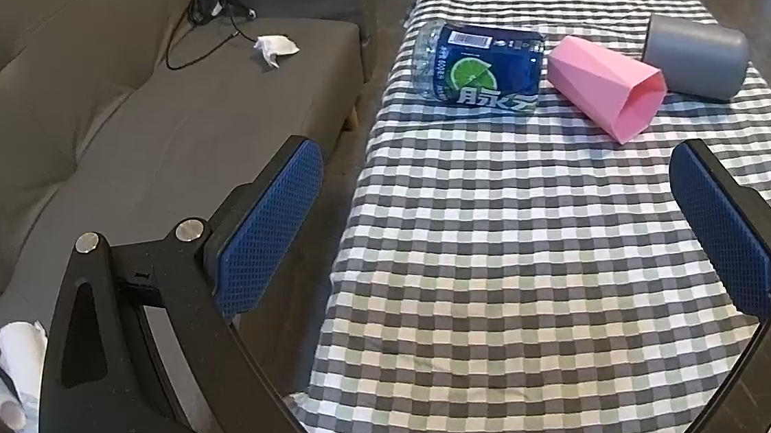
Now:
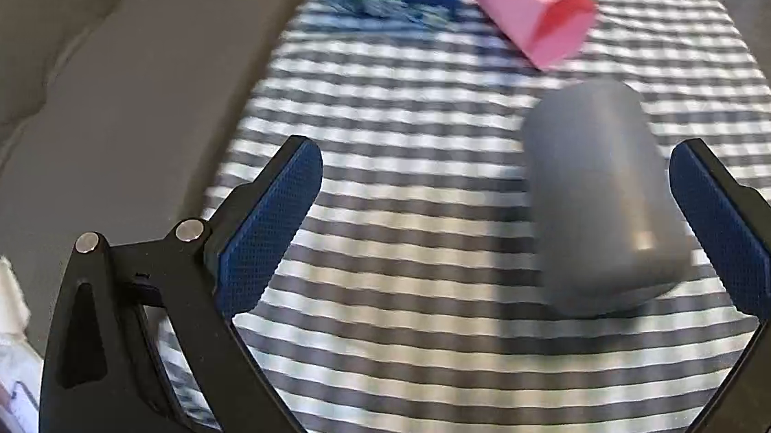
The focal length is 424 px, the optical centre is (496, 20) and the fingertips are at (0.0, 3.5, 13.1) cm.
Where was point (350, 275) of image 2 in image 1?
[493, 334]
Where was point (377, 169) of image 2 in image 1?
[499, 242]
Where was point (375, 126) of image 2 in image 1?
[489, 204]
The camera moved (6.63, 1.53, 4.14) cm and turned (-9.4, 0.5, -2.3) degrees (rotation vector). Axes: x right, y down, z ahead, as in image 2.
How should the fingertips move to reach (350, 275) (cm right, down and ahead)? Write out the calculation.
Same point in image 1: (493, 334)
Lens distortion: too large to triangulate
Estimated depth ≈ 17.9 cm
Right of the camera ≈ -7.5 cm
Down from the camera ≈ 13.1 cm
Offset = (right, down, depth) − fingertips = (-7.5, 13.1, 17.9) − (0.0, 3.5, 13.1) = (-7.5, 9.6, 4.8) cm
Between the fingers? no
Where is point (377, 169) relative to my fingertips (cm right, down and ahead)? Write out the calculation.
Same point in image 1: (499, 242)
Lens distortion: too large to triangulate
Estimated depth ≈ 23.3 cm
Right of the camera ≈ -7.1 cm
Down from the camera ≈ 8.9 cm
Offset = (right, down, depth) − fingertips = (-7.1, 8.9, 23.3) − (0.0, 3.5, 13.1) = (-7.1, 5.4, 10.2) cm
Between the fingers? no
